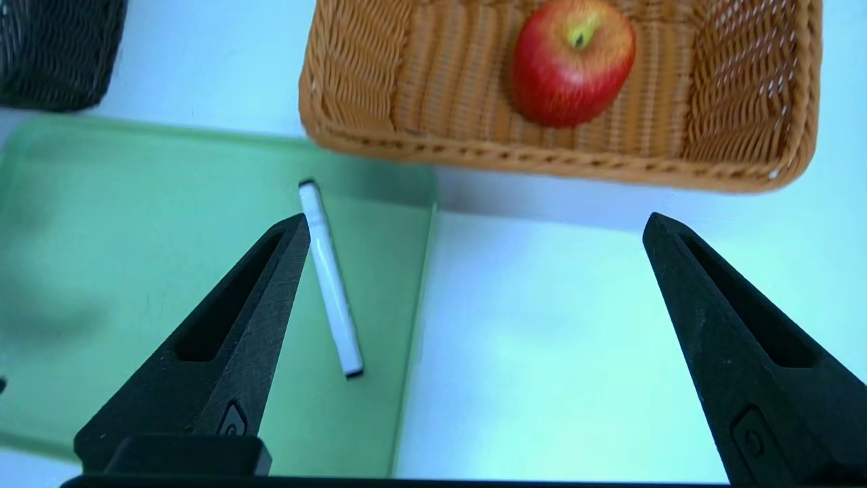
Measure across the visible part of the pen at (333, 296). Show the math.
Physical span ≈ 15.0 cm
Edges: (305, 182), (354, 376)
Apparent span = sqrt((354 - 305)^2 + (376 - 182)^2) = 200 px
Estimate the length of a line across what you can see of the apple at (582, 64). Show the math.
Physical span ≈ 7.4 cm
Edges: (512, 64), (632, 64)
Apparent span = 632 - 512 = 120 px
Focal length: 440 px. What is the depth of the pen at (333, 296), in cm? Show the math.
Distance = focal length * physical span / apparent span = 440 * 15.0 / 200 = 33.0 cm
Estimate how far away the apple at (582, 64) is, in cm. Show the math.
Distance = focal length * physical span / apparent span = 440 * 7.4 / 120 = 27.1 cm
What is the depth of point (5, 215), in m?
0.378
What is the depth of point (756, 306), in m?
0.084
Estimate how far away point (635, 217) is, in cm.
32.3
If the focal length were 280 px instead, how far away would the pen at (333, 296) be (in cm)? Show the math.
Distance = focal length * physical span / apparent span = 280 * 15.0 / 200 = 21.0 cm
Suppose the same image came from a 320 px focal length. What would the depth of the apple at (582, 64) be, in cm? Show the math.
Distance = focal length * physical span / apparent span = 320 * 7.4 / 120 = 19.7 cm
